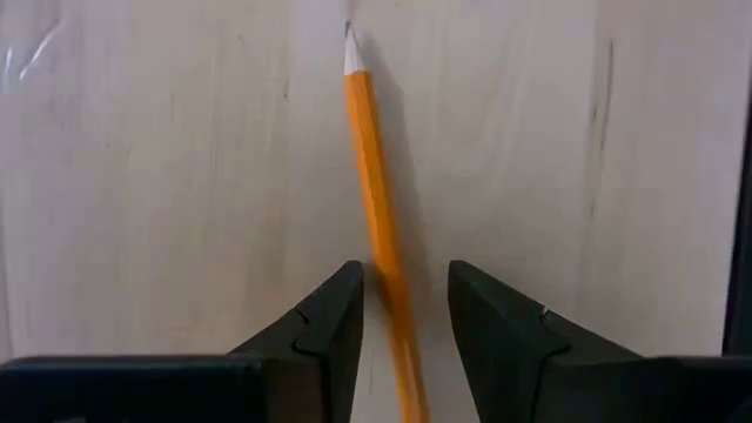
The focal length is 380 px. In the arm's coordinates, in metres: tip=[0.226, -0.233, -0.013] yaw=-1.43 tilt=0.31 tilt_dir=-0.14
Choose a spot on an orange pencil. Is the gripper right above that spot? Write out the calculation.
Orange pencil: at (358, 92)
Spot straight below the gripper: (410, 277)
Offset right in the image ≈ -0.015 m
Offset up in the image ≈ 0.053 m
Image right, in the arm's axes = (cos(yaw), sin(yaw)) = (cos(-1.43), sin(-1.43)) = (0.140, -0.990)
Image up, in the arm's axes = (-sin(yaw), cos(yaw)) = (0.990, 0.140)
Move = offset right × image right + offset up × image up = -0.015 × (0.140, -0.990) + 0.053 × (0.990, 0.140) = (0.050, 0.022) m
Target = tip + move = (0.226, -0.233) + (0.050, 0.022) = (0.276, -0.211) m
Length of the move = √(0.050² + 0.022²) = 0.055 m
Lined up (within 0.02 m)? 0.055 ≥ 0.02, so no
